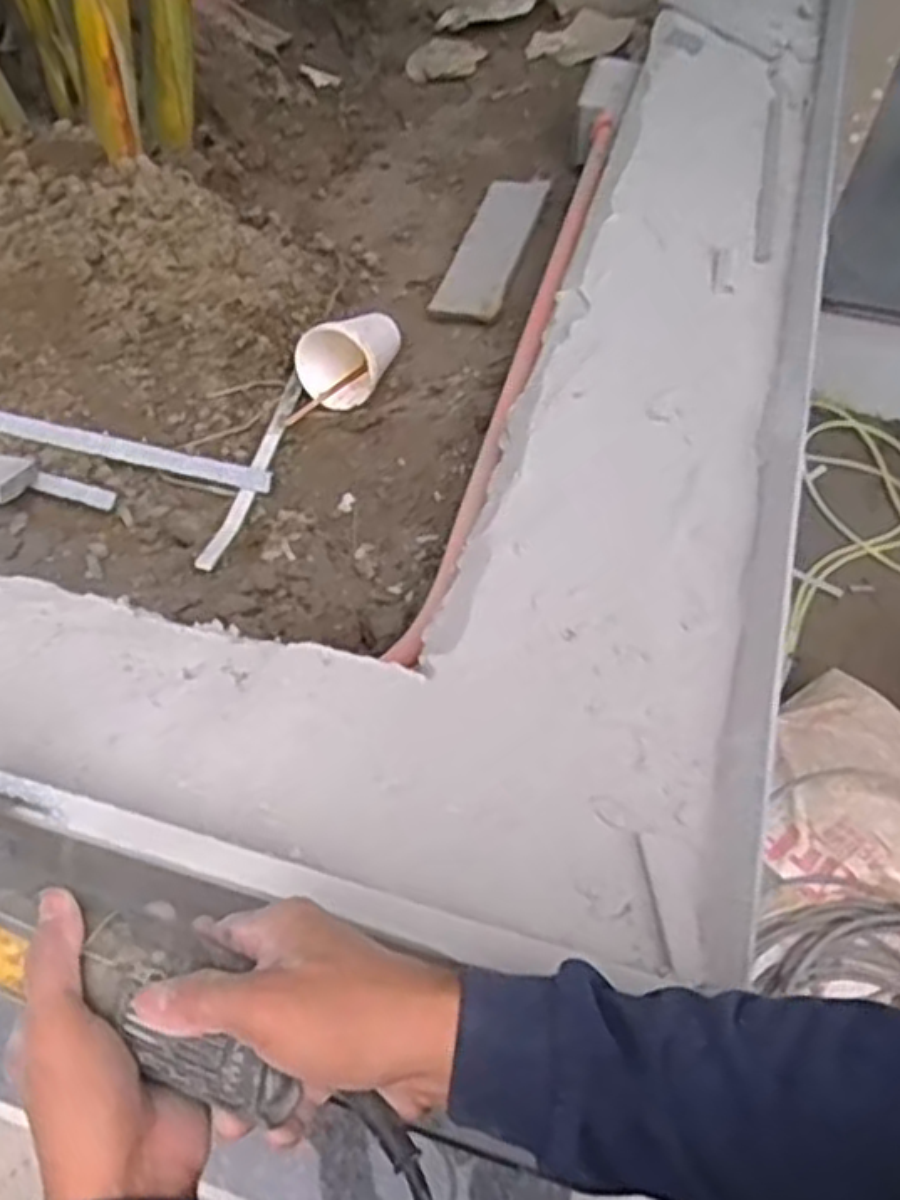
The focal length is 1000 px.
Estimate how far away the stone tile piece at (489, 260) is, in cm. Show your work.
Edges: (529, 181), (457, 320)
Physical span ~ 16.7 cm
Span in pixels = sqrt((529 - 457)**2 + (320 - 181)**2) = 157 px
Distance from the camera = focal length * physical span / span in pixels = 1000 * 16.7 / 157 = 106.4 cm
